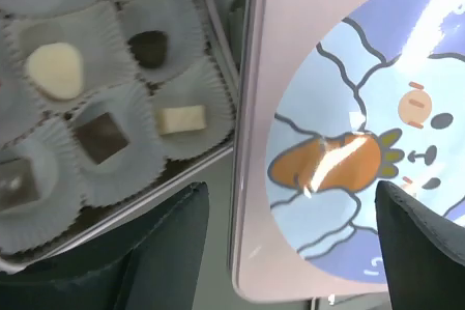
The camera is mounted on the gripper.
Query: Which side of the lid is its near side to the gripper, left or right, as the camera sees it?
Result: left
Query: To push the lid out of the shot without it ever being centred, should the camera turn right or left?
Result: left
